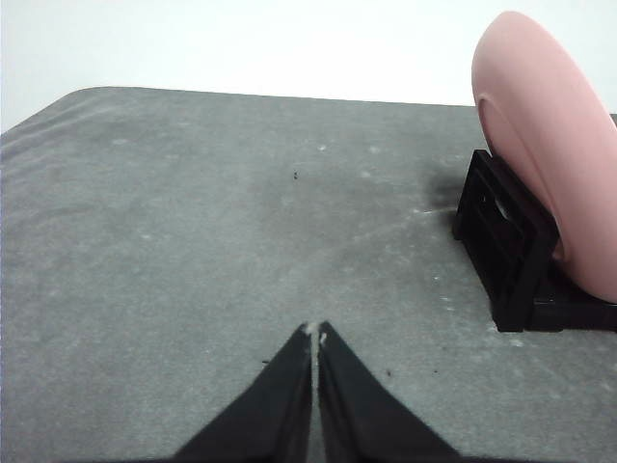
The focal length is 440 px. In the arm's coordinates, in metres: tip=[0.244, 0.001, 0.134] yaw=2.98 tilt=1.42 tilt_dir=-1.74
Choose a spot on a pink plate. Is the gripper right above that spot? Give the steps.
Pink plate: at (545, 121)
Spot straight below the gripper: below the picture
Error right in the picture ≈ 0.114 m
Error up in the picture ≈ 0.128 m
Picture right, in the arm's axes = (cos(yaw), sin(yaw)) = (cos(2.98), sin(2.98)) = (-0.987, 0.161)
Picture up, in the arm's axes = (-sin(yaw), cos(yaw)) = (-0.161, -0.987)
Move = error right × picture right + error up × picture up = 0.114 × (-0.987, 0.161) + 0.128 × (-0.161, -0.987) = (-0.133, -0.108) m
Goal = tip + move = (0.244, 0.001) + (-0.133, -0.108) = (0.111, -0.107) m
Length of the move = √((-0.133)² + (-0.108)²) = 0.171 m
Lined up (within 0.02 m)? 0.171 ≥ 0.02, so no
